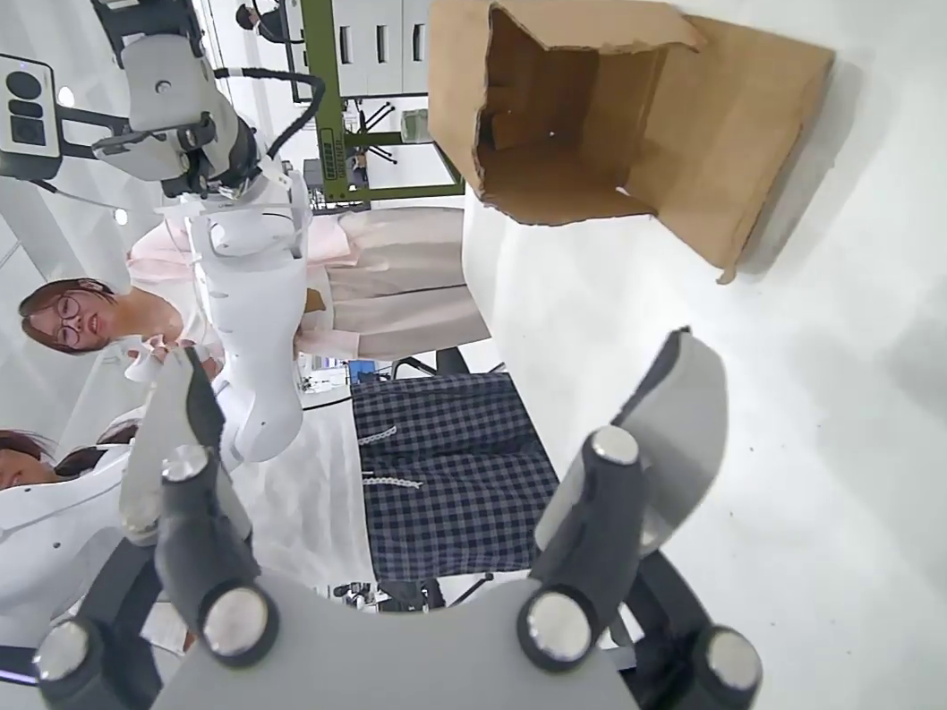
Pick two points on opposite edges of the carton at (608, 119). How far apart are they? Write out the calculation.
Physical size ≈ 9.0 cm
Edge pixels: (579, 222), (643, 1)
Apparent size = sqrt((643 - 579)^2 + (222 - 1)^2) = 230 px
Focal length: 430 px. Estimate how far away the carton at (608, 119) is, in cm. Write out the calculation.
Distance from the camera = focal length * physical size / apparent size = 430 * 9.0 / 230 = 16.8 cm
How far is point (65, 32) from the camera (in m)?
4.433
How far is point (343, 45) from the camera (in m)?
1.379
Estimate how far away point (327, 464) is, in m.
0.722
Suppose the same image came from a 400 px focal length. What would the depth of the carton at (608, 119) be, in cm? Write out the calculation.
Distance from the camera = focal length * physical size / apparent size = 400 * 9.0 / 230 = 15.7 cm
